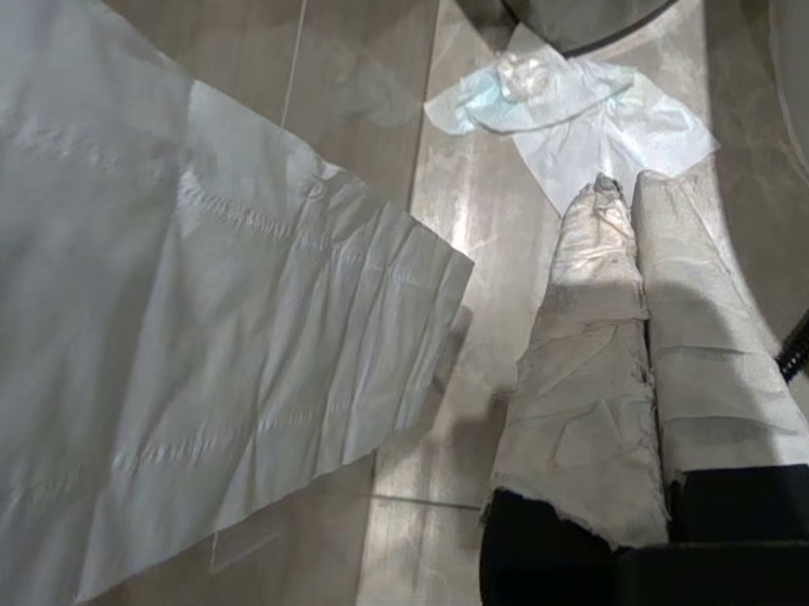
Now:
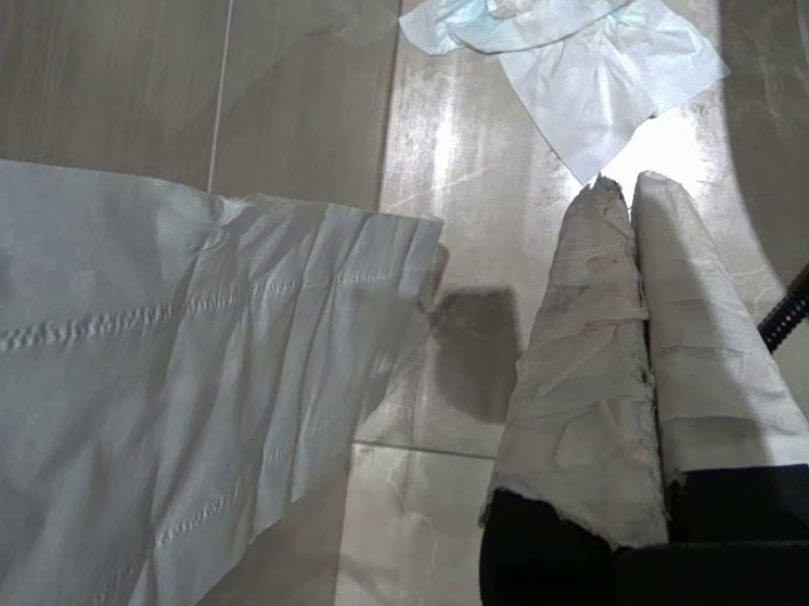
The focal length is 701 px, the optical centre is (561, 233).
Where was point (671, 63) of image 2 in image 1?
[667, 139]
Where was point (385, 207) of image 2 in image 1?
hidden
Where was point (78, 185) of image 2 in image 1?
[251, 121]
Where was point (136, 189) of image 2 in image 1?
[280, 135]
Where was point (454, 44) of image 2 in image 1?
[472, 126]
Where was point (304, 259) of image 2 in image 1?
[367, 239]
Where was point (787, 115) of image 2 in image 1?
[774, 184]
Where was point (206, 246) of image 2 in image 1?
[312, 194]
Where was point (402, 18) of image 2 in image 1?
[427, 104]
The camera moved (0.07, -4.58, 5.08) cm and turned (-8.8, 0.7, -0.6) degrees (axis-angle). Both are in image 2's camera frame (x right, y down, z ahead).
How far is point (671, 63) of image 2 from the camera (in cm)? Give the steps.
Same point in image 1: (667, 139)
Lens distortion: small
With the camera's turn undone = (667, 139) rotated by (8.8, -0.7, 0.6) degrees = (663, 28)
Shift in y = 28 - 63 = -35 px
Pixels from centre = 28 - 233 = -205 px
Depth = (focal length * move down - pixels from centre * move ahead) / shift = (701 * (-4.58) - (-205) * 5.08) / (-35) = (-3210.58 - (-1041.4)) / (-35) = -2169.18 / (-35) = 62.0 cm
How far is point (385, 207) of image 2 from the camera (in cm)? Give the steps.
Same point in image 1: hidden, so can't triangulate
Estimated depth ~ 62.1 cm
